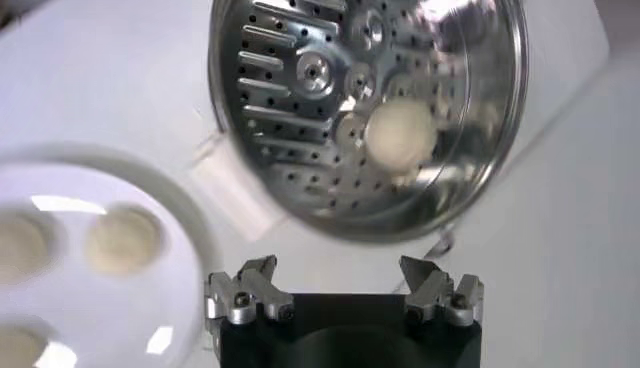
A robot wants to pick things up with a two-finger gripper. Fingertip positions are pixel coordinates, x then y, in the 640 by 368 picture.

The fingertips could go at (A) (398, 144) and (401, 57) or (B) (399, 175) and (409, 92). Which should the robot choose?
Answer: B

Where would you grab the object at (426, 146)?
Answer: [[395, 177], [399, 89]]

